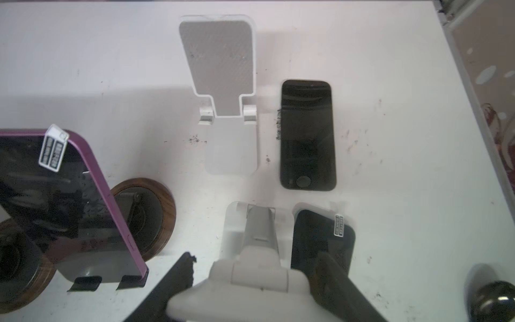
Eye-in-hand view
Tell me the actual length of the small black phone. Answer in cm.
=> 14.8
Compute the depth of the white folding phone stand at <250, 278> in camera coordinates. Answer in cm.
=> 7.8
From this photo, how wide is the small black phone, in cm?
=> 7.6
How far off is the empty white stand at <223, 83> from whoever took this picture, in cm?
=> 18.2
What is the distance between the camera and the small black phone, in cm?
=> 24.5
